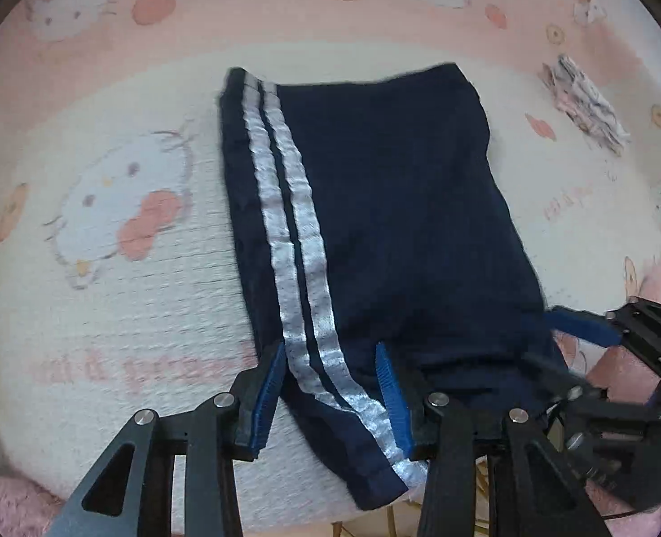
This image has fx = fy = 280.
Q1. Who's closer to the camera, the point at [258, 384] or the point at [128, 463]?
A1. the point at [128, 463]

Q2. Who's closer to the camera, the point at [256, 399] or the point at [204, 487]?
A2. the point at [204, 487]

Q3. How far is the point at [447, 451] from where the picture was taken?
A3. 2 inches

Q4. From where this photo was taken, how far away is the point at [206, 454]?
A4. 2 inches

